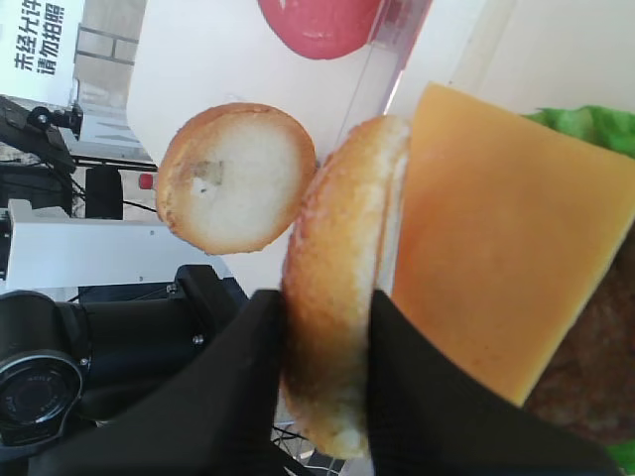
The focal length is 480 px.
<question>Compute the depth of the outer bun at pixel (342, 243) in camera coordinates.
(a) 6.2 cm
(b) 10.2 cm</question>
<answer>b</answer>
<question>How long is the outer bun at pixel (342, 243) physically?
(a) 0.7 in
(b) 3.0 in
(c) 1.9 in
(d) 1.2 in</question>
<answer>b</answer>
